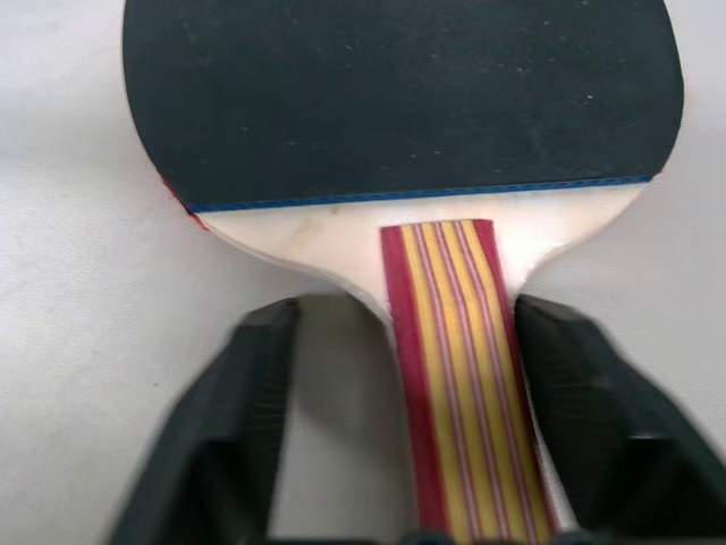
Question: Where in the image do you see the table tennis paddle, and how far from the camera (in cm)? Format: JSON
Answer: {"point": [407, 125], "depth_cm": 10.5}

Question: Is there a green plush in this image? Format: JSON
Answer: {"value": false}

